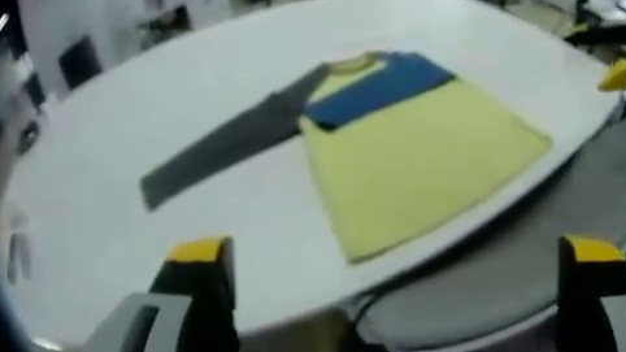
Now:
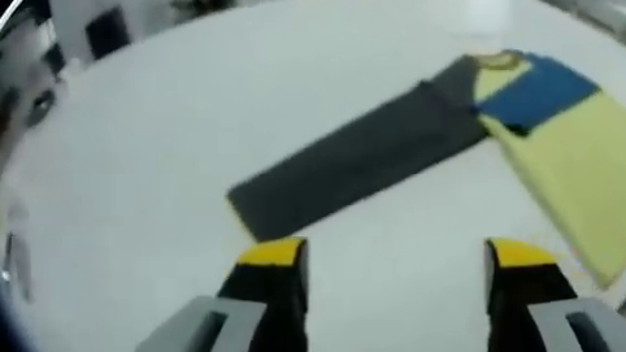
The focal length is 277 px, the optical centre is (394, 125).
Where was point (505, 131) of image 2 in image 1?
[314, 128]
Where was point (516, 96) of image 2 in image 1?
[347, 96]
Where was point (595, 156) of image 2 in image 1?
[404, 144]
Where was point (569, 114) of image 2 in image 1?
[397, 107]
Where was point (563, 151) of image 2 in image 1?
[365, 141]
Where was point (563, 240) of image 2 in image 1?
[325, 216]
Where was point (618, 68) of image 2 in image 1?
[510, 52]
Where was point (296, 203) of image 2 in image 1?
[171, 183]
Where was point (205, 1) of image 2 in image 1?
[167, 23]
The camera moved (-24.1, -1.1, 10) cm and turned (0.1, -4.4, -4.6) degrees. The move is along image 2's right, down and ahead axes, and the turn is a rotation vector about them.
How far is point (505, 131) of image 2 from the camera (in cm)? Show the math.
In image 1: (314, 128)
Lens distortion: too large to triangulate
Depth ≈ 34.6 cm
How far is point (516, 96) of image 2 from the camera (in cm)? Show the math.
In image 1: (347, 96)
Lens distortion: too large to triangulate
Depth ≈ 41.8 cm
